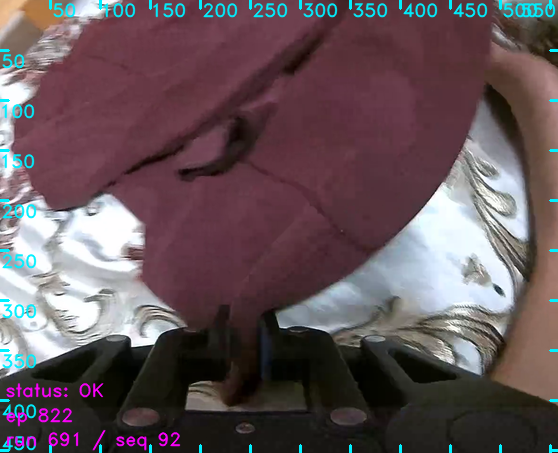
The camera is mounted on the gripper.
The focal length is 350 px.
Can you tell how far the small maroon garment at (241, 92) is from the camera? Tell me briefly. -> About 25.0 cm from the camera.
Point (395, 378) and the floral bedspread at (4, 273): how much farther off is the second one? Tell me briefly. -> Just about 17.3 cm.
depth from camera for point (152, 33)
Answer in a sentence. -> The depth is 31.9 cm.
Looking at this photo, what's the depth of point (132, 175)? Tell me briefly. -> 27.5 cm from the camera.
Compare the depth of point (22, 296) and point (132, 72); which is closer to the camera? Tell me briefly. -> Point (22, 296), I think.
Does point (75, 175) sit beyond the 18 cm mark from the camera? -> yes
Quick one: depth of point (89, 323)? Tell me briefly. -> Around 22.0 cm.
